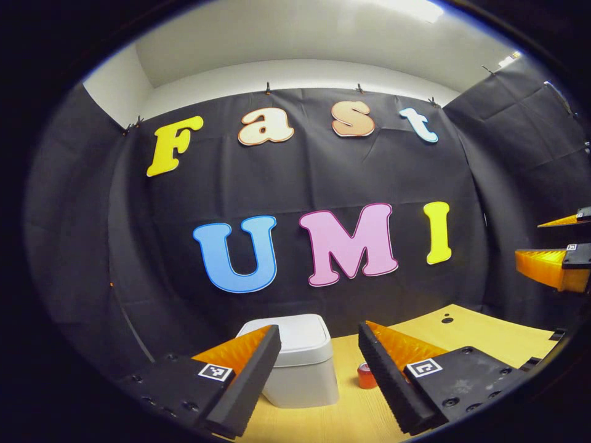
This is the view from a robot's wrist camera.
The white square garbage bin at pixel <303, 363> appears at a camera distance of 28.4 centimetres.
Pixel <246, 232> appears at a camera distance of 72.1 centimetres.
Pixel <294, 341> appears at a camera distance of 32.5 centimetres.
Pixel <466, 152> appears at a camera distance of 74.2 centimetres.
Pixel <217, 190> appears at a camera distance of 73.9 centimetres.
Pixel <236, 287> appears at a camera distance of 70.5 centimetres.
The camera is separated from pixel <257, 118> by 80.3 centimetres.
From the white square garbage bin at pixel <303, 363> to pixel <257, 118> it is 102.2 centimetres.
